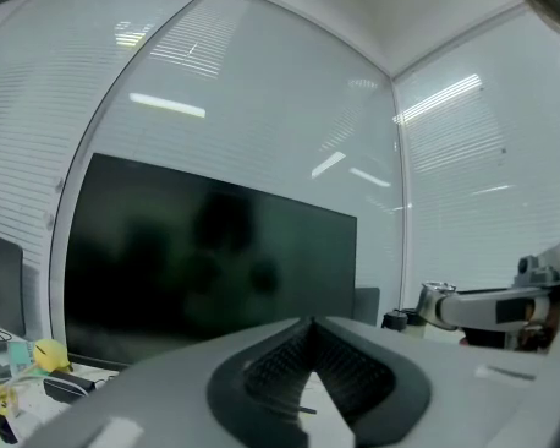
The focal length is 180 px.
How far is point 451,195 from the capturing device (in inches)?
23.00

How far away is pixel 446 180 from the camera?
60.8 cm

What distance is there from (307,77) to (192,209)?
724 mm

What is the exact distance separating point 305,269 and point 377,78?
125.3 centimetres

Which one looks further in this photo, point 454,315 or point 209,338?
point 209,338

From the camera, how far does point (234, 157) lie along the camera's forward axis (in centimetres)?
50.4

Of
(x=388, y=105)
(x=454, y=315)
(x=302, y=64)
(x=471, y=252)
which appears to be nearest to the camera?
(x=454, y=315)

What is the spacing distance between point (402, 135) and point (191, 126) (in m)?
1.045

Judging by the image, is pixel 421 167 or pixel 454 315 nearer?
pixel 454 315

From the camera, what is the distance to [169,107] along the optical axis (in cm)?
44.4

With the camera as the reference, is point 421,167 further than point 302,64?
Yes

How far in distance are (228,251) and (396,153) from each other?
96.8 cm

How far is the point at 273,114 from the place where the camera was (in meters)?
0.567

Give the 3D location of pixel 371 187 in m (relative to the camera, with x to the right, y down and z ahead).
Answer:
(0.380, -0.155, 0.708)

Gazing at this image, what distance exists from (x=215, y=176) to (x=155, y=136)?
7.90 inches

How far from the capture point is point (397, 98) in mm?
898

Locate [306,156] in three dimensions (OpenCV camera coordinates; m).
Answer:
(0.086, -0.231, 0.598)

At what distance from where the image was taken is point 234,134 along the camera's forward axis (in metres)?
0.511

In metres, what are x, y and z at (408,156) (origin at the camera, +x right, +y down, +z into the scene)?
(0.679, -0.373, 0.811)

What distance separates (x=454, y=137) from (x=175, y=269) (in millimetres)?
1105

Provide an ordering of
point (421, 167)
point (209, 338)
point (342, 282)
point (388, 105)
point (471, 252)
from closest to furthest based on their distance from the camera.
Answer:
point (209, 338), point (342, 282), point (471, 252), point (421, 167), point (388, 105)

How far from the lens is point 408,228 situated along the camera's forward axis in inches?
29.91

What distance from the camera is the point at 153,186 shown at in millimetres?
286
